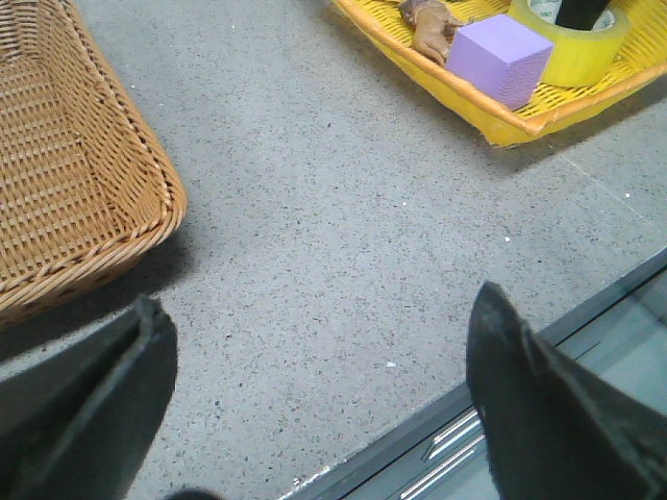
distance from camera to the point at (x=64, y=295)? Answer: about 28.9 centimeters
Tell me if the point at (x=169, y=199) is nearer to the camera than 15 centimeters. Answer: no
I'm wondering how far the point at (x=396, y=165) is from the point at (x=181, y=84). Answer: about 22.1 centimeters
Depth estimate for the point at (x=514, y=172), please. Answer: about 42.5 centimeters
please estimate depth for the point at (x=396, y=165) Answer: about 42.6 centimeters
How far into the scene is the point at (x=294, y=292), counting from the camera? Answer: about 34.2 centimeters
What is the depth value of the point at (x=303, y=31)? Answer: about 55.4 centimeters
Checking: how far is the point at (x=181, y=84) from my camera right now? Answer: about 48.5 centimeters
